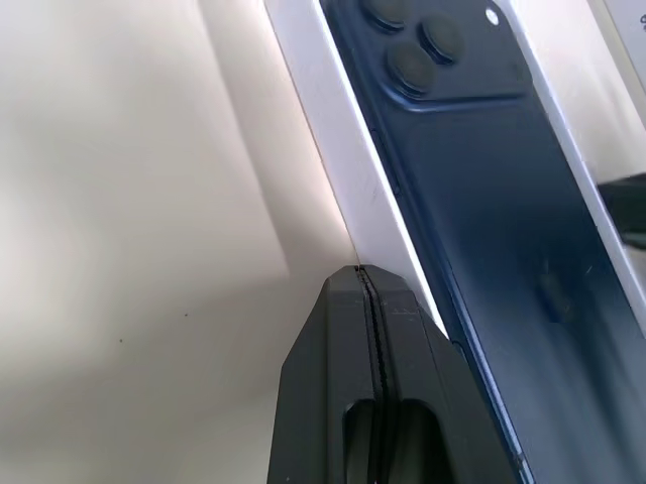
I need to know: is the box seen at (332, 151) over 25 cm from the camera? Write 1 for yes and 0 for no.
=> 0
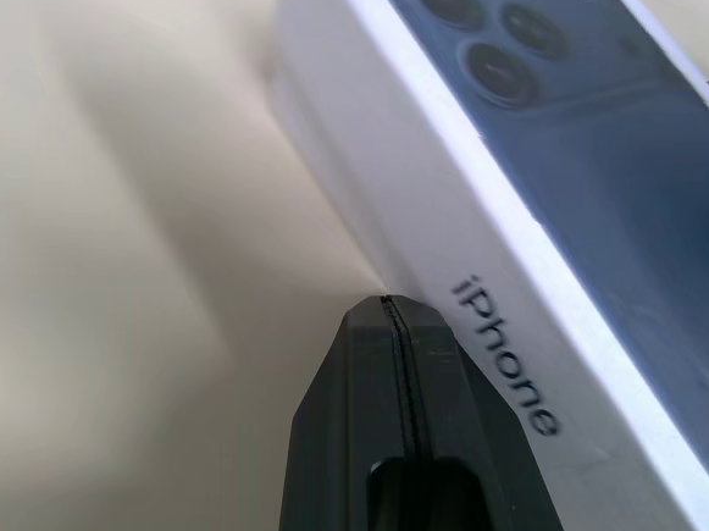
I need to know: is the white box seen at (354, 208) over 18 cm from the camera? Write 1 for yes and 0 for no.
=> 0
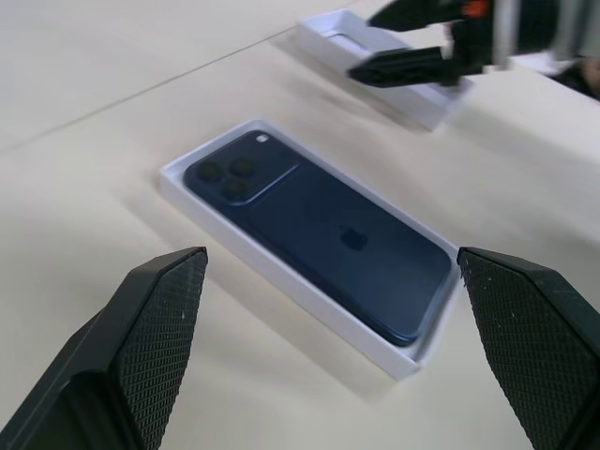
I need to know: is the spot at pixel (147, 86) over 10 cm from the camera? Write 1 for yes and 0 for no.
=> 1
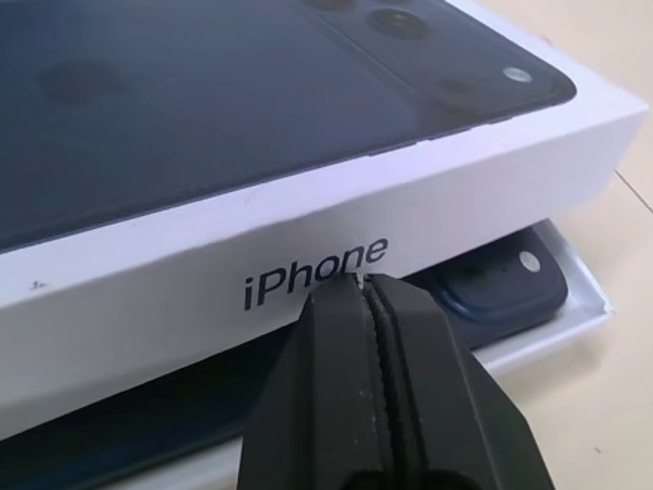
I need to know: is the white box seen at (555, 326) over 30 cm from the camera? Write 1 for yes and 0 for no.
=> 0
